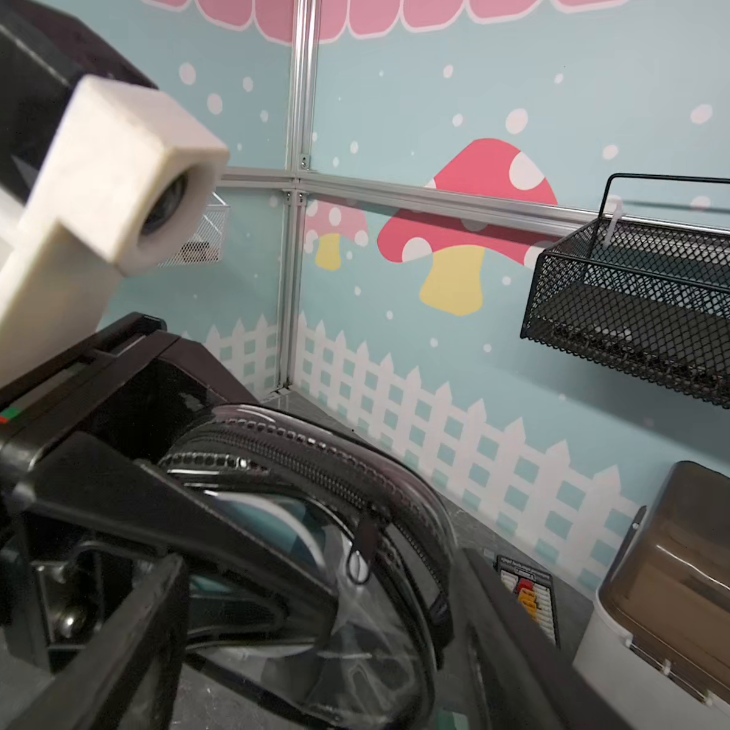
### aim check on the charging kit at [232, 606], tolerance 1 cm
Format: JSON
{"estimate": false}

